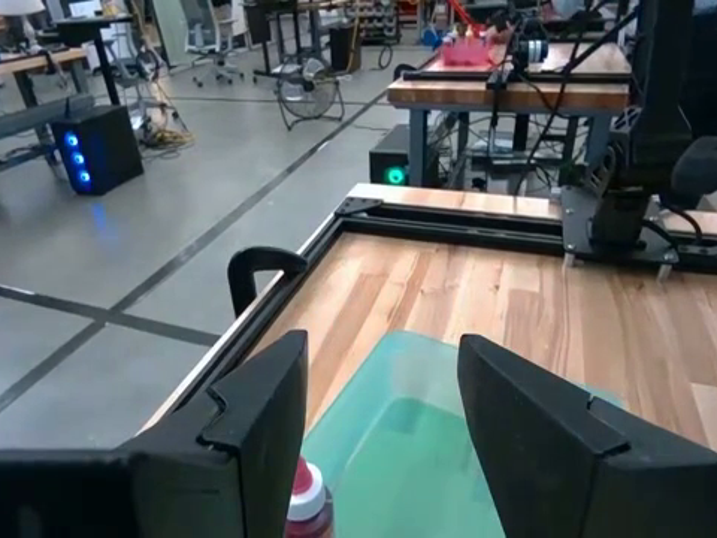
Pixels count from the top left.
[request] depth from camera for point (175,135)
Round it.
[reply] 407 centimetres
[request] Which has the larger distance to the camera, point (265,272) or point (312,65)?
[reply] point (312,65)
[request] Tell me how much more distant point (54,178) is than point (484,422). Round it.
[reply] 352 centimetres
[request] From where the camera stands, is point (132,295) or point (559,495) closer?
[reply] point (559,495)
